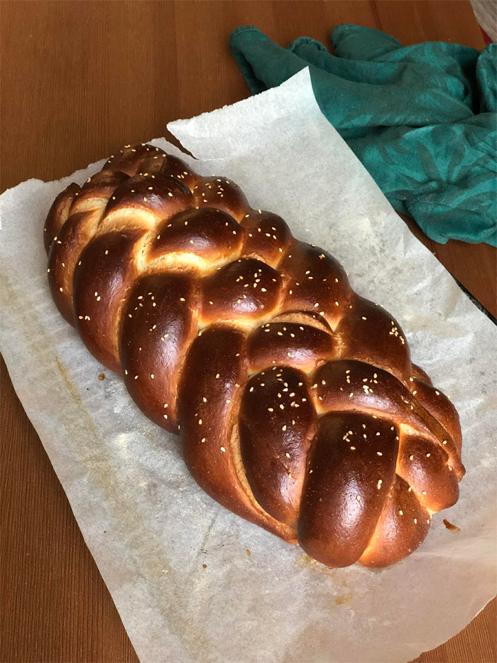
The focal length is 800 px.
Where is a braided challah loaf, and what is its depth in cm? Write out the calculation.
Pixel: (255, 359)
Edges: (73, 183), (425, 530)
Size in pixels = √((425 - 73)² + (530 - 183)²) = 494 px
Physical size ≈ 30.0 cm
Depth = focal length · physical size / size in pixels = 800 · 30.0 / 494 = 48.6 cm
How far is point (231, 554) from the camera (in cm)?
50.9
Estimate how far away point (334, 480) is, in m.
0.44
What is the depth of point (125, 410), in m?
0.55
